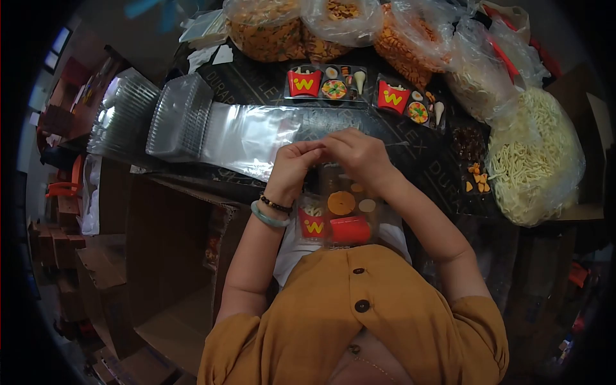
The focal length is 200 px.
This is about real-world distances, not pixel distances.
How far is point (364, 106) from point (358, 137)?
0.189 metres

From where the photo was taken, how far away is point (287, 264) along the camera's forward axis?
46.8 centimetres

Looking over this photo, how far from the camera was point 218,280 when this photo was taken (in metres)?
0.366

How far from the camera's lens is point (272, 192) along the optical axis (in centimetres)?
29.6

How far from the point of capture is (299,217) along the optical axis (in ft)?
1.527

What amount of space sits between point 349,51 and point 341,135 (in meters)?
0.320

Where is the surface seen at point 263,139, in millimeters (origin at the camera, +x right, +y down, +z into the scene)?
(-123, -119, 420)

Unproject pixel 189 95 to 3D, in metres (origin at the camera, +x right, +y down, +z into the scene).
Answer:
(-0.287, -0.217, 0.332)

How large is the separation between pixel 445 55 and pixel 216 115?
60.7 centimetres

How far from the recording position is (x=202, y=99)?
385 millimetres

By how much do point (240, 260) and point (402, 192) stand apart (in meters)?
0.290

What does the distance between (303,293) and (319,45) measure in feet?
1.757

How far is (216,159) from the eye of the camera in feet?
1.378

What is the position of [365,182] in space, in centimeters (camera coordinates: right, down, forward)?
(7.2, -1.5, 29.0)

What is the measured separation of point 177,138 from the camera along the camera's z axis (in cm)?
32.7

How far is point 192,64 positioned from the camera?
1.481 ft

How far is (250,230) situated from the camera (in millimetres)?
308

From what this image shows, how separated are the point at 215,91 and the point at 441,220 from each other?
0.619 metres
